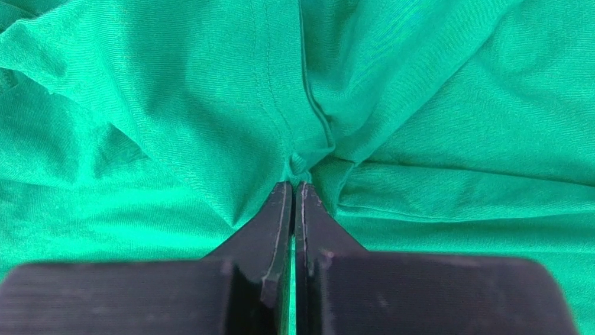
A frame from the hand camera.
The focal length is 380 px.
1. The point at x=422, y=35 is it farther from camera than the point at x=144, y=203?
No.
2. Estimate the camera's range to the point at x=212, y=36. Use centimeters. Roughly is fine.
15
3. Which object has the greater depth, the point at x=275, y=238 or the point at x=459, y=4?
point at x=459, y=4
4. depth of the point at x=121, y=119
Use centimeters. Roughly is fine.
16
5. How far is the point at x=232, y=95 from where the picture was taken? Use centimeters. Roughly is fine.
15
